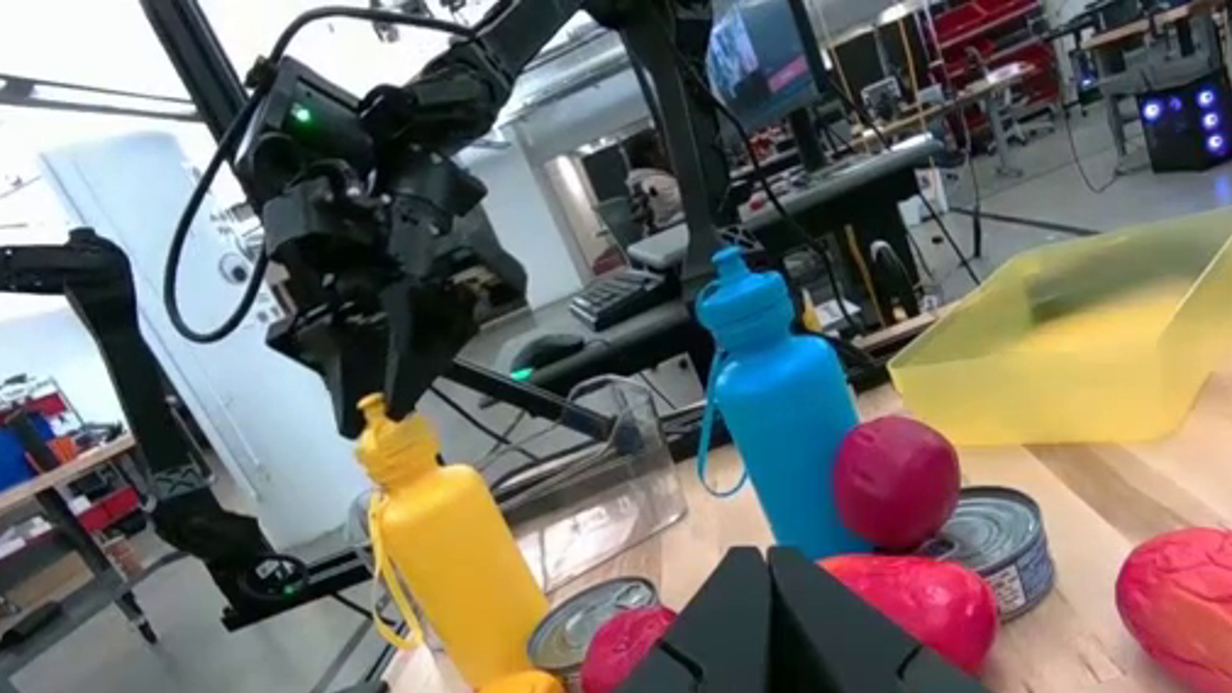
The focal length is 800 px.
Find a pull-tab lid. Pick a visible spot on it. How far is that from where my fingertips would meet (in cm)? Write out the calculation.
Where the fingertips would meet: at (768, 581), depth ≈ 10.9 cm
Pull-tab lid: at (745, 303), depth ≈ 43.2 cm
Ahead = object depth - fingertip depth = 43.2 - 10.9 = 32.3 cm
Right of the fingertips ≈ 1.9 cm
Down from the fingertips ≈ -9.6 cm
Total distance = √(ahead² + right² + down²) = √(32.3² + 1.9² + (-9.6)²) = 33.7 cm
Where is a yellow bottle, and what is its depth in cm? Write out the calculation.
Position in the image: (440, 535)
Edges: (380, 568), (497, 506)
Size in pixels = √((497 - 380)² + (568 - 506)²) = 132 px
True size ≈ 7.8 cm
Depth = focal length · true size / size in pixels = 800 · 7.8 / 132 = 47.3 cm
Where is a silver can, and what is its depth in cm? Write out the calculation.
Position in the image: (989, 538)
Edges: (956, 511), (1052, 587)
Size in pixels = √((1052 - 956)² + (587 - 511)²) = 122 px
True size ≈ 6.1 cm
Depth = focal length · true size / size in pixels = 800 · 6.1 / 122 = 40.0 cm
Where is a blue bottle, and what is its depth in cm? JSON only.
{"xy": [777, 391], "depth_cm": 43.1}
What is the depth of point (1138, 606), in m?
0.30
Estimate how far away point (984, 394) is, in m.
0.53
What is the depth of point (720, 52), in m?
1.17
